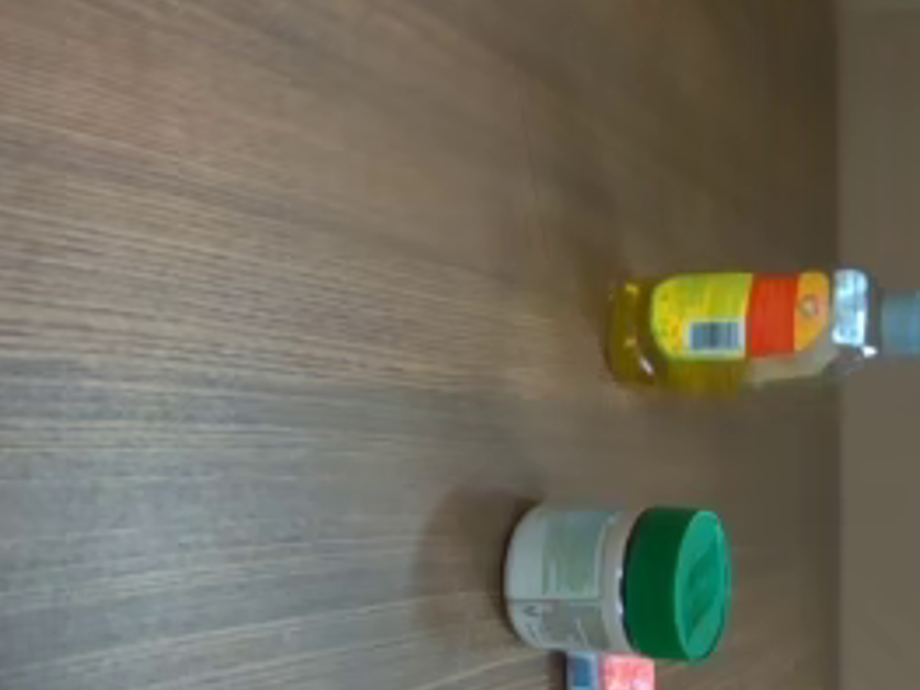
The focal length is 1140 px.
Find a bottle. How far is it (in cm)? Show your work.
Location: (711, 334)
Edges: (778, 276), (781, 381)
Size in the image = √((781 - 778)² + (381 - 276)²) = 105 px
Actual size ≈ 5.1 cm
Distance = focal length · actual size / size in the image = 1140 · 5.1 / 105 = 55.4 cm
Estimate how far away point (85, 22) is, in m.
0.31
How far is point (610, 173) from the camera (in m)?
0.59
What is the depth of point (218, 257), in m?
0.35
